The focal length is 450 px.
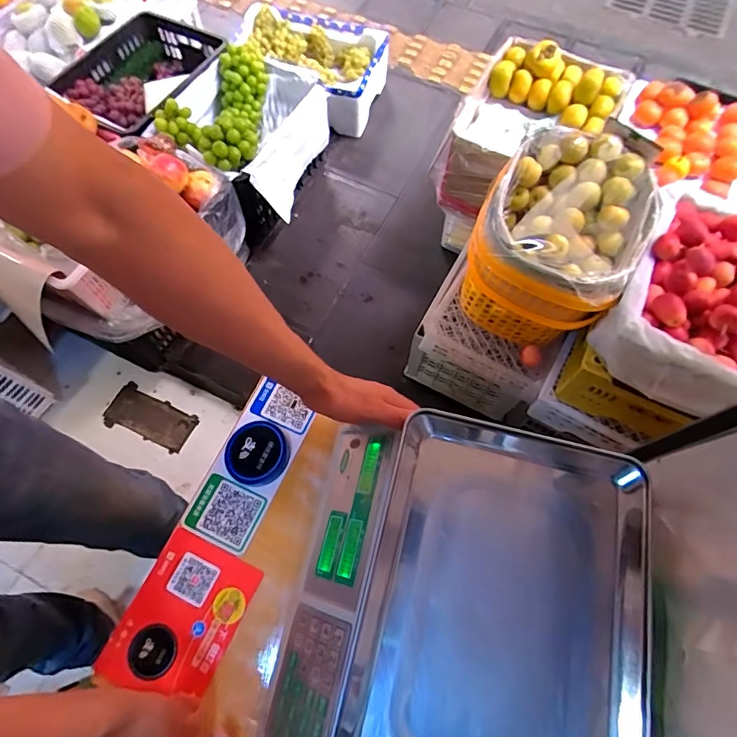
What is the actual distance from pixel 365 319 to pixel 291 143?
1.883ft

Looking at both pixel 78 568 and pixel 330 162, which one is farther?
pixel 330 162

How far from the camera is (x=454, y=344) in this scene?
95.6 cm

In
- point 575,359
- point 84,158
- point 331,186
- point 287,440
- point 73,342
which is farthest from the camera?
point 331,186

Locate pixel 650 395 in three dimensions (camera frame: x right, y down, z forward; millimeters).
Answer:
(473, 46, 748)

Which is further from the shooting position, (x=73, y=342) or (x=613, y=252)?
(x=73, y=342)

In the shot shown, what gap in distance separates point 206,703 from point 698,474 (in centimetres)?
53.0

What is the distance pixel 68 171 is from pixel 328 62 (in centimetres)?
172.4

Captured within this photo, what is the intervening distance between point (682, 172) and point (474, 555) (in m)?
0.996

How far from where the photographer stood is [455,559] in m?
0.618

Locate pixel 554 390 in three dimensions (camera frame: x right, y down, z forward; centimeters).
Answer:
(36.7, 4.4, 88.2)

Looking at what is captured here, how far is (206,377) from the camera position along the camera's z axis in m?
1.244

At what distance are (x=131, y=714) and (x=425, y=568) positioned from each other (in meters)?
0.389

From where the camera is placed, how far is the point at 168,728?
0.385 meters

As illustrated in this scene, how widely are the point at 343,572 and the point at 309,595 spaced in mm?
47

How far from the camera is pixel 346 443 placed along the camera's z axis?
540 mm

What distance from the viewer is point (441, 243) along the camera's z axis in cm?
143.2

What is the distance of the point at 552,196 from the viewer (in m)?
0.901

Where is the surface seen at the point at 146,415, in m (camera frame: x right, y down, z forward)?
(-0.626, 0.134, 1.257)

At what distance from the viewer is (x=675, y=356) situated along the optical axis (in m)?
0.702

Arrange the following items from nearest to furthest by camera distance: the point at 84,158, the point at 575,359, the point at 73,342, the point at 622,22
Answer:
the point at 84,158
the point at 575,359
the point at 73,342
the point at 622,22

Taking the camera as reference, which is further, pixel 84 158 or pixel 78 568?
pixel 78 568

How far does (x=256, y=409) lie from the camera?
57.9 centimetres
